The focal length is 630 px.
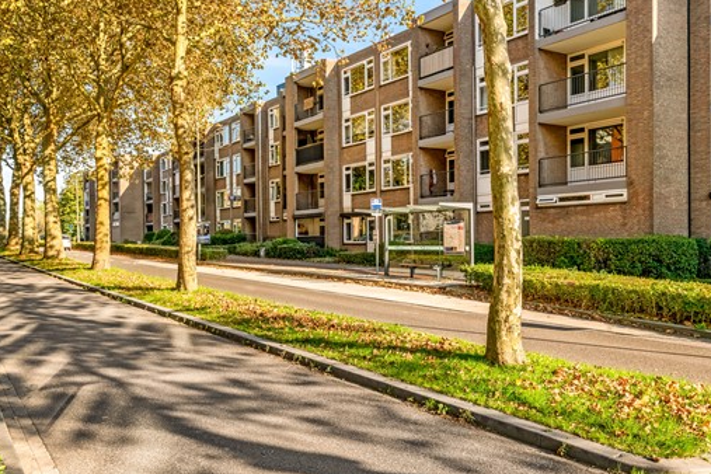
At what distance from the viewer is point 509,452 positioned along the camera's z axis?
5.26m

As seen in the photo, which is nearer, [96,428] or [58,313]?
[96,428]

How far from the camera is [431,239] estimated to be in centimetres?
2197

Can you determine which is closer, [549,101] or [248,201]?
[549,101]

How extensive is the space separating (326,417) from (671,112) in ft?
63.1

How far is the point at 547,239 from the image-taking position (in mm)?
20657

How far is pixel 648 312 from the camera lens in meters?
13.1

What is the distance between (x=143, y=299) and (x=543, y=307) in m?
9.51

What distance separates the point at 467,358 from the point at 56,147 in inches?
1149

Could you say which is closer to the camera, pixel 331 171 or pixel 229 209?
pixel 331 171

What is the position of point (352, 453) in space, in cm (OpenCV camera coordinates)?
(-2, 177, 514)

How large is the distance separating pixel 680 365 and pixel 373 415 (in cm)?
531

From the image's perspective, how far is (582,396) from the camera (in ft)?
21.0

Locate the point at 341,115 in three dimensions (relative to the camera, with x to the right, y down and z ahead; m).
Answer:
(-0.85, -7.29, 38.27)

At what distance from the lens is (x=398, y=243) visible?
77.2 feet

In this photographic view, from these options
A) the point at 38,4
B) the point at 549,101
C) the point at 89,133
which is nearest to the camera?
the point at 38,4

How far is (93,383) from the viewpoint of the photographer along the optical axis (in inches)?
292

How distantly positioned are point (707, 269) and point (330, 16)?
42.9ft

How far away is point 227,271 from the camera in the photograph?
2813 centimetres

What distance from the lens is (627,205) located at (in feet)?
69.8

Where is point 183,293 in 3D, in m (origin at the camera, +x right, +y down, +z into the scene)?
(-4.24, 1.40, 15.46)

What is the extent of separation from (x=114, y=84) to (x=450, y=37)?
1647 centimetres

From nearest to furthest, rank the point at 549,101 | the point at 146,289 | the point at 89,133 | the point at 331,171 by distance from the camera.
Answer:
the point at 146,289
the point at 549,101
the point at 89,133
the point at 331,171
